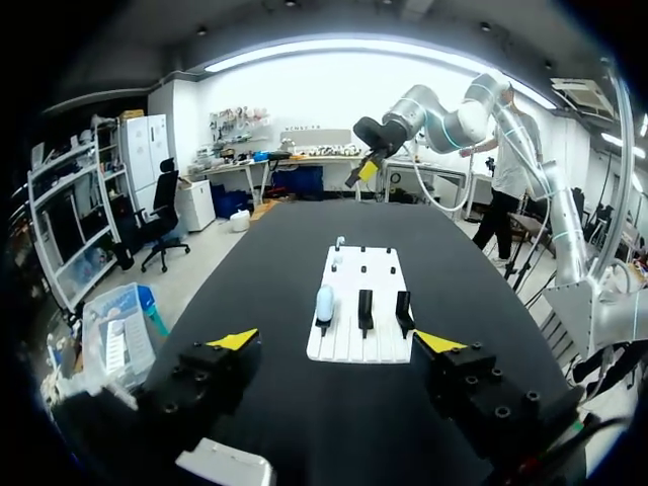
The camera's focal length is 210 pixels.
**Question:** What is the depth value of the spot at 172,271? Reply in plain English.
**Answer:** That's 1.69 m.

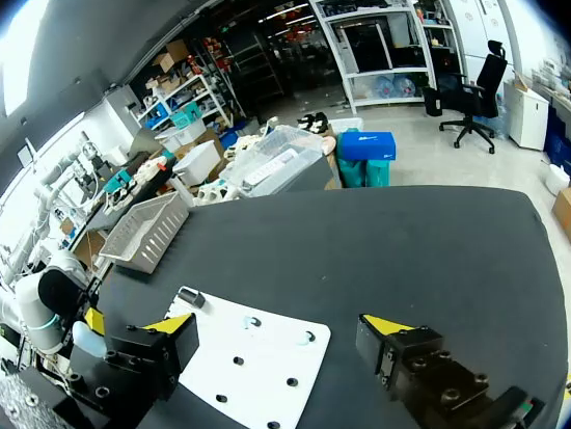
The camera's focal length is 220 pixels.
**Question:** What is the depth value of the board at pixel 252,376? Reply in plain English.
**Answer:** That's 0.21 m.

